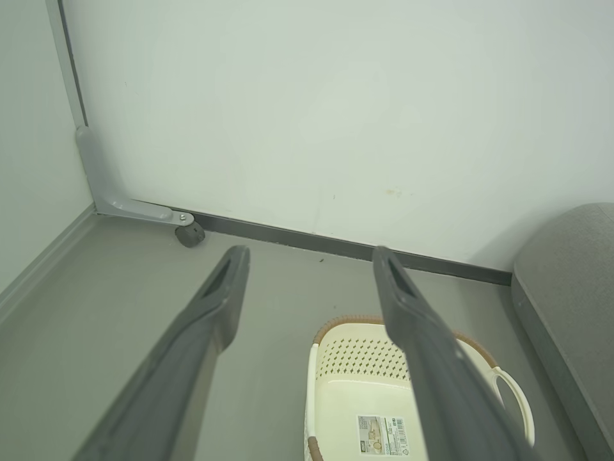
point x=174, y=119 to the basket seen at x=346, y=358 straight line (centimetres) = 56.7
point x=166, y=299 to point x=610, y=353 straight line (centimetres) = 78.8
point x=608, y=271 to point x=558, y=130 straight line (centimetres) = 27.2
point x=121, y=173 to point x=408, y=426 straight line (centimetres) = 78.8
